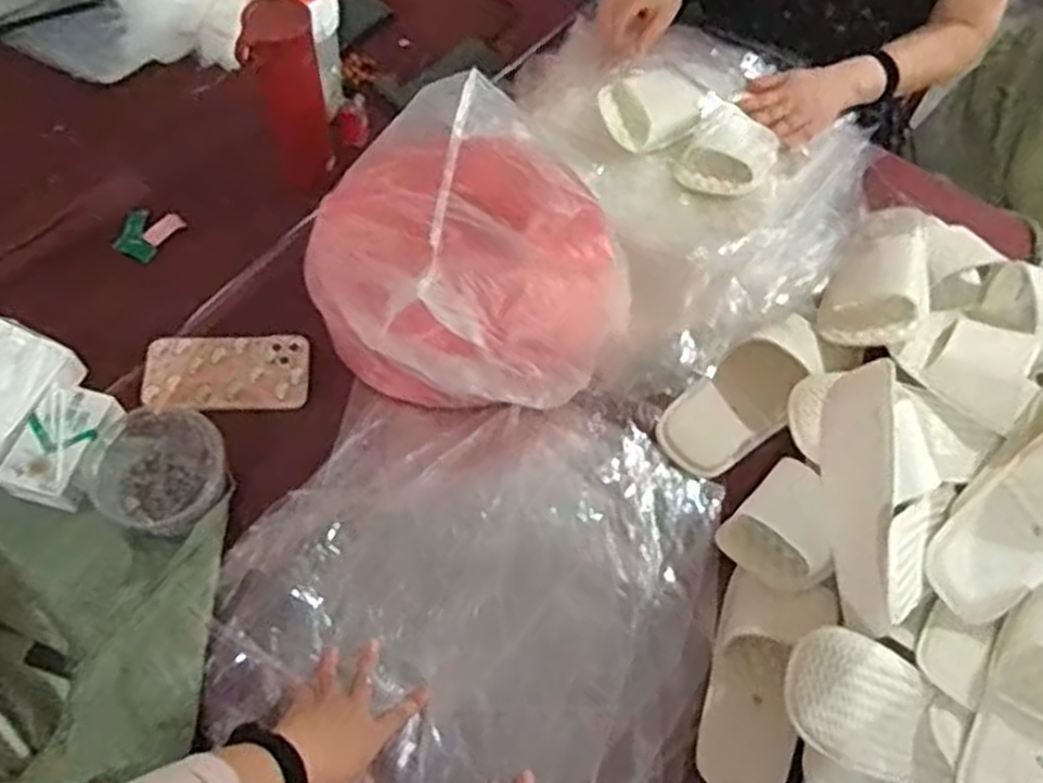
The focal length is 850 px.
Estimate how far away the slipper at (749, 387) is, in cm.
88.6
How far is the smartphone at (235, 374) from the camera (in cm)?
88.1
